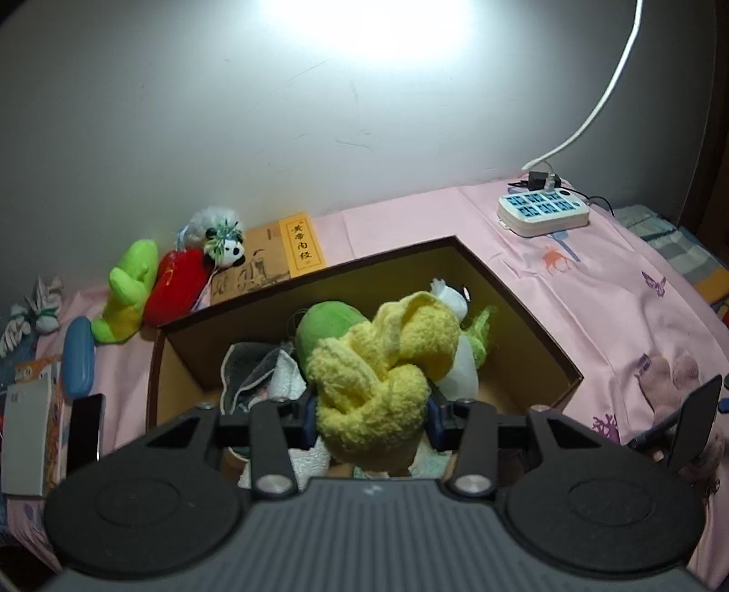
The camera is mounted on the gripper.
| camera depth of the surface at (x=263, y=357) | 13.3 inches. |
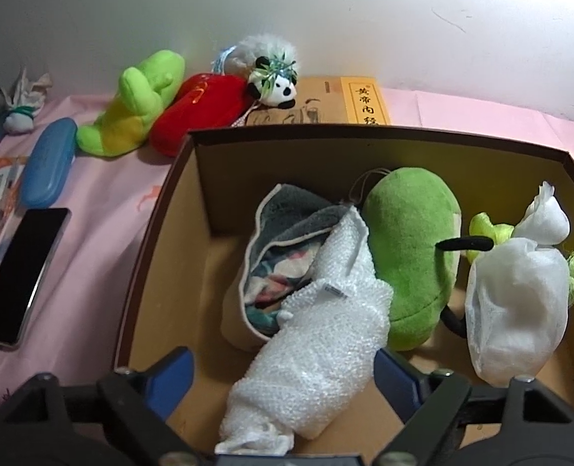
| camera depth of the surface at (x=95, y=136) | 16.9 inches. |
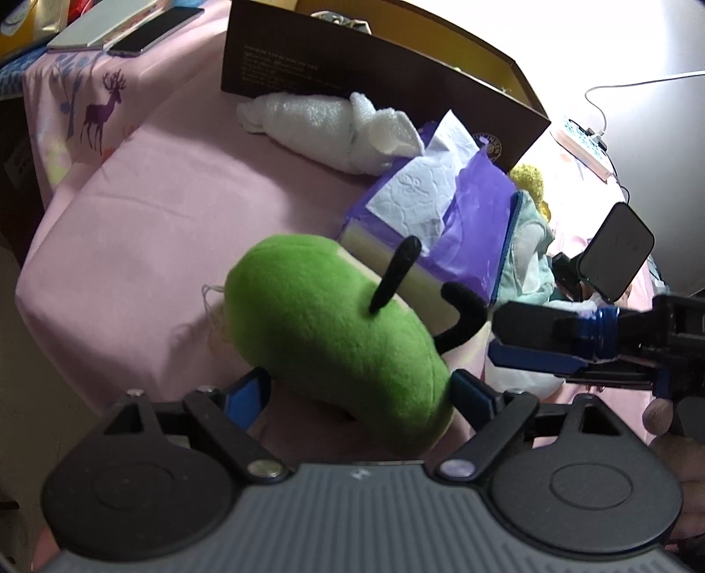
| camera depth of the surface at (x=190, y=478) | 2.1 inches. |
